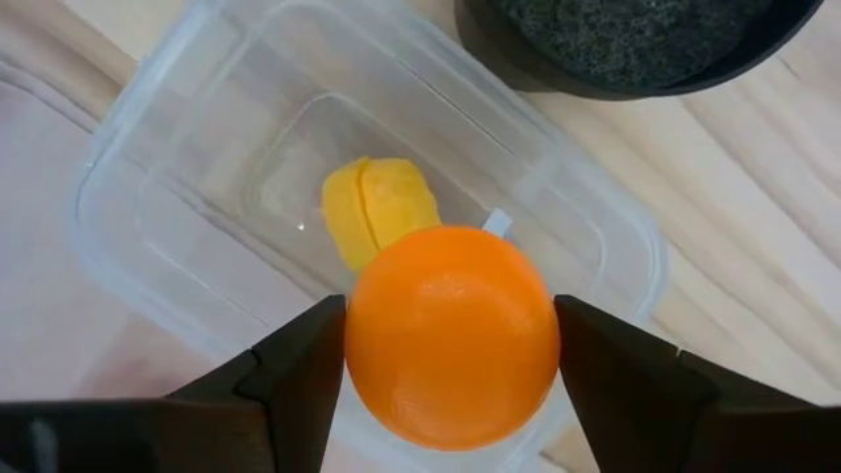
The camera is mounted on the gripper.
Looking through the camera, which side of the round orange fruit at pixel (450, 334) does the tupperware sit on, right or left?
Left.
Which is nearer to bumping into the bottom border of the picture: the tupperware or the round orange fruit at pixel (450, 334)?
The round orange fruit.
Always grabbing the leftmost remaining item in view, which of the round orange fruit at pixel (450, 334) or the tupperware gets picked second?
The round orange fruit.
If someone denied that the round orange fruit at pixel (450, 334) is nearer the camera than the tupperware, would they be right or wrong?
Wrong.
